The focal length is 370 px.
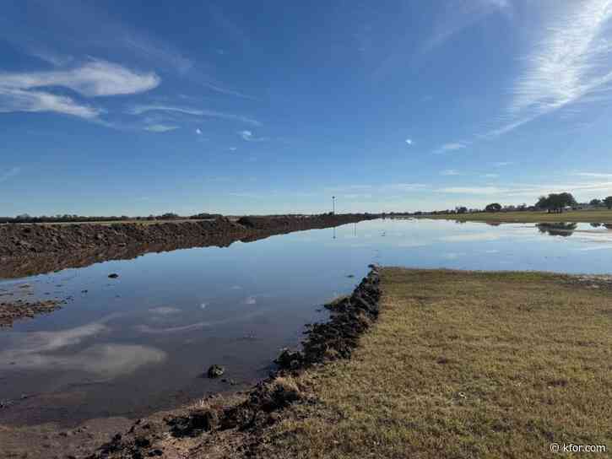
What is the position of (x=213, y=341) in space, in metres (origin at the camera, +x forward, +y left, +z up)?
(12.84, 3.25, -3.91)

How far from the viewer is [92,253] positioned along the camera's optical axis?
43344 mm

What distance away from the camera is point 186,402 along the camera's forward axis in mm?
8539

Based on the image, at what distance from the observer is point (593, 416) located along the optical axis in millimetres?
6188

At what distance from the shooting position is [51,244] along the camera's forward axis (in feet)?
148

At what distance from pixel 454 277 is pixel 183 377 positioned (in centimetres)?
1658

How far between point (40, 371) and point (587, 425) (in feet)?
42.7

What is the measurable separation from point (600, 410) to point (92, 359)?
12733mm

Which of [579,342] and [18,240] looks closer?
[579,342]

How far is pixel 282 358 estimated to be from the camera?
10484 mm

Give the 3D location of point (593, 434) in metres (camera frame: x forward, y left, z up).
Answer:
(5.71, -4.48, -3.19)

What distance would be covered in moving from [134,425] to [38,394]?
3683 millimetres

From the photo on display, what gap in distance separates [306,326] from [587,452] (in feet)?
32.5

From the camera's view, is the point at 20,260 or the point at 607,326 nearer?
the point at 607,326

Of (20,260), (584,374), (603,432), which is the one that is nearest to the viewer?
(603,432)

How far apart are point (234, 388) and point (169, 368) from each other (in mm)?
2568

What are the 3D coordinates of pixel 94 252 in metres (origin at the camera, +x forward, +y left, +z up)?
(44.28, 25.57, -2.80)

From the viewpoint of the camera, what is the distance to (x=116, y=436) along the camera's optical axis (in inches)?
267

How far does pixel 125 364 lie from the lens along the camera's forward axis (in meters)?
10.9

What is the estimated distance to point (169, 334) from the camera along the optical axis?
13.7 meters

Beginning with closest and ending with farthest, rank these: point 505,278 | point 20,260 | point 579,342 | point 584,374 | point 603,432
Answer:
point 603,432, point 584,374, point 579,342, point 505,278, point 20,260

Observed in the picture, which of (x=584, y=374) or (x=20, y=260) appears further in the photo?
(x=20, y=260)

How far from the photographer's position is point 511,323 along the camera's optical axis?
11719mm
